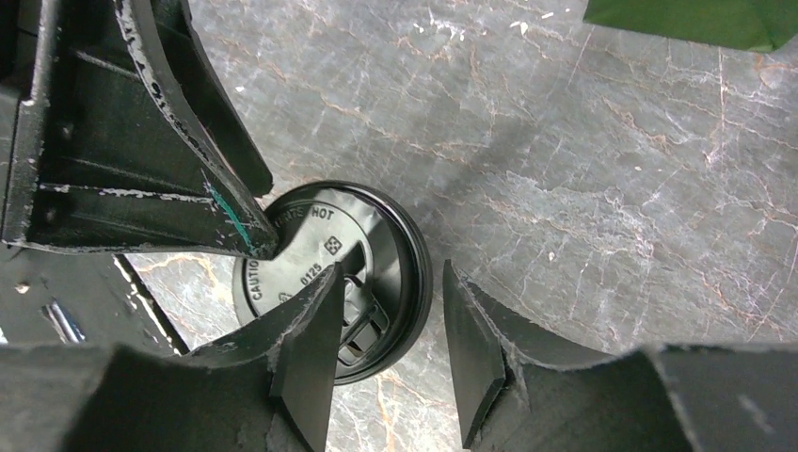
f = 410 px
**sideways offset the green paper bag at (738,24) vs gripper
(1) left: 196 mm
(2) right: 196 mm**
(2) right: 196 mm

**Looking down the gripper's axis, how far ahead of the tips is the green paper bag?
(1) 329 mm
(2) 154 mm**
(2) 154 mm

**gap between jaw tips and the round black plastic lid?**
33 mm

